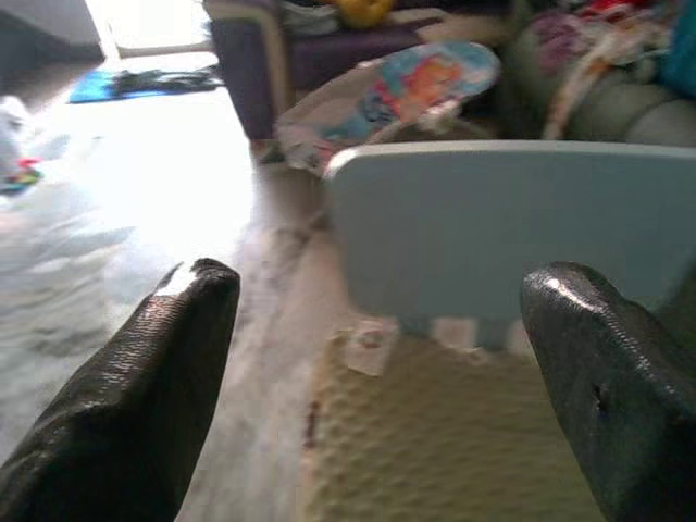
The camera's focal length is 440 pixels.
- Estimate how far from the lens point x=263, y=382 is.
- ~96 cm.
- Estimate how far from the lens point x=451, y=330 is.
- ~52 cm.
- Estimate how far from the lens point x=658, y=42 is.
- ~98 cm.
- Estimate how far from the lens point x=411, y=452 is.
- ~42 cm.
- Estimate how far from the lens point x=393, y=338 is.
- ~50 cm.
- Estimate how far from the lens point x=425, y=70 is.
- ~142 cm.
